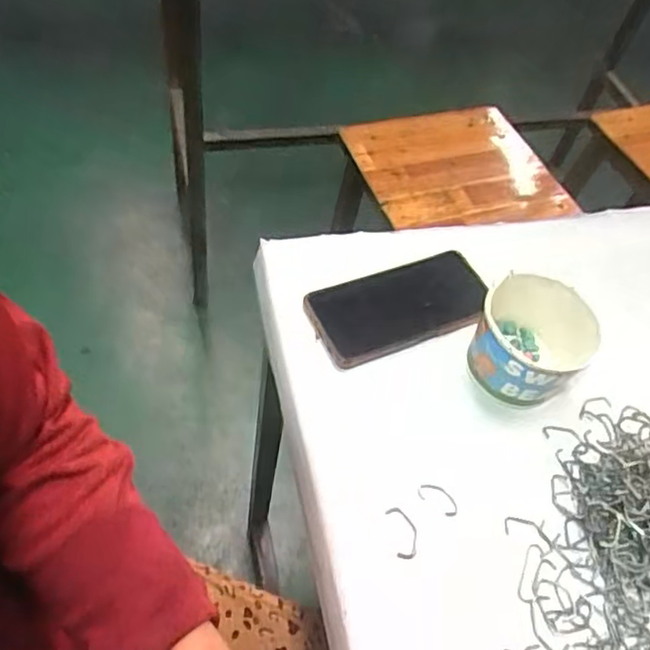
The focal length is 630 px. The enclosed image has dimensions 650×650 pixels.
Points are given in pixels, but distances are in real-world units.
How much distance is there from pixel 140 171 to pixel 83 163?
0.641ft

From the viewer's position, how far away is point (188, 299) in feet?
4.934

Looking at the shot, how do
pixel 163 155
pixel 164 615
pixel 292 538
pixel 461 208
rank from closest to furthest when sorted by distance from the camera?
pixel 164 615 < pixel 461 208 < pixel 292 538 < pixel 163 155

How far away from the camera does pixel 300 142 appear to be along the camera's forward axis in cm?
136.8

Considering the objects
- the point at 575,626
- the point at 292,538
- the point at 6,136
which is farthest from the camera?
the point at 6,136

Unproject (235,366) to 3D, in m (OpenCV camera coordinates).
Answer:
(-0.211, 0.099, 1.484)

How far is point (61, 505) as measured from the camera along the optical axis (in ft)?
1.003

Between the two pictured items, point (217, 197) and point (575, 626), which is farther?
point (217, 197)

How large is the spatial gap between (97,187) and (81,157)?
9.1 centimetres

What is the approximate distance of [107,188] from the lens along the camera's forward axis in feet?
5.161

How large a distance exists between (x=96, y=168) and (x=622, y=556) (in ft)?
4.901

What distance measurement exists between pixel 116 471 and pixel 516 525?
0.954ft

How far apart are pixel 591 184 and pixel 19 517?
103.4 cm

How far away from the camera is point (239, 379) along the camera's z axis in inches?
58.27

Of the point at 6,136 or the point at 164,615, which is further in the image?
the point at 6,136

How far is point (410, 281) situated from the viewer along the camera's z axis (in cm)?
56.6

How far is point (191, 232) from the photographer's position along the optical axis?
1483mm

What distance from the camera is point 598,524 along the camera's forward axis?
0.453 metres

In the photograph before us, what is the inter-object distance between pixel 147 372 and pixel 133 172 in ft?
1.683

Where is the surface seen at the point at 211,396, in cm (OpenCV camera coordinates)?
(-26.7, 16.7, 147.8)

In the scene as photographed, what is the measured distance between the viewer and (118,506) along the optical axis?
0.314 meters

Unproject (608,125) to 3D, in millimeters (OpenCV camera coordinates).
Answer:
(479, -337, 1063)

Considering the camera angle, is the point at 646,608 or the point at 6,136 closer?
the point at 646,608
